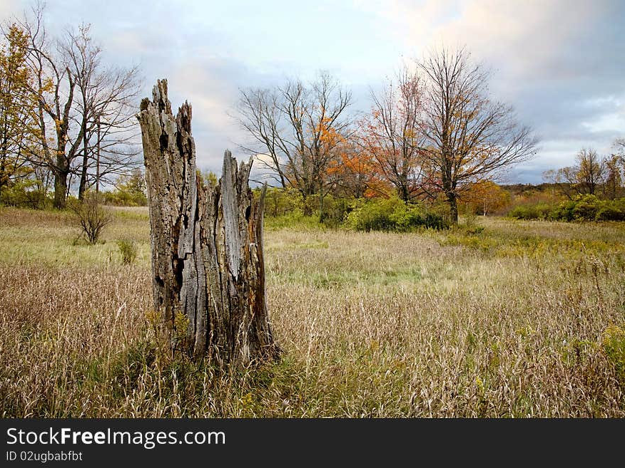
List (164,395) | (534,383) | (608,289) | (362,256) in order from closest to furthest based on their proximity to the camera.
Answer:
(164,395) < (534,383) < (608,289) < (362,256)

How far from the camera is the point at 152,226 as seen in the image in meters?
2.91

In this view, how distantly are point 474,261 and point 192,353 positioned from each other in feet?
29.0

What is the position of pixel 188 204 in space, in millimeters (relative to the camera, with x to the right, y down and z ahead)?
(-981, -232, 2801)

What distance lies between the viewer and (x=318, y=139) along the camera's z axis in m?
30.3

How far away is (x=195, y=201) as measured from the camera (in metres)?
2.81

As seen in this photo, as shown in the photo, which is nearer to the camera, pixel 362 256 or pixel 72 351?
pixel 72 351

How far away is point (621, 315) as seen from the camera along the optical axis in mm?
4622

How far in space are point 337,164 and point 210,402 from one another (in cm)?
2675

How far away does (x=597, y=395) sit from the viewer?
2.83m

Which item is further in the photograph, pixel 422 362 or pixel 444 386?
pixel 422 362

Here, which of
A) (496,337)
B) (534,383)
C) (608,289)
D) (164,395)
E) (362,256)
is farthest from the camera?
(362,256)

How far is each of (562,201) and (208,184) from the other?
35.4m

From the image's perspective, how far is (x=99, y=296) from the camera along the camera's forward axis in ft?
15.5

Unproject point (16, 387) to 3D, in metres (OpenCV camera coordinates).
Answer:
(-2.00, 1.03, 2.38)

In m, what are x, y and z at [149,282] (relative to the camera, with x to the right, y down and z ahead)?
(-2.63, 0.78, 5.71)

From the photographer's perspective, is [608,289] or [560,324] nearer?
[560,324]

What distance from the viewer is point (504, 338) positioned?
3967mm

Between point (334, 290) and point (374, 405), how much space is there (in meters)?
4.24

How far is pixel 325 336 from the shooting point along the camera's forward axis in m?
3.71

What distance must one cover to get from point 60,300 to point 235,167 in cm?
316

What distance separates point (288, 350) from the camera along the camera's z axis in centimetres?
318

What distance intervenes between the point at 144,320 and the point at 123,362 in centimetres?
72
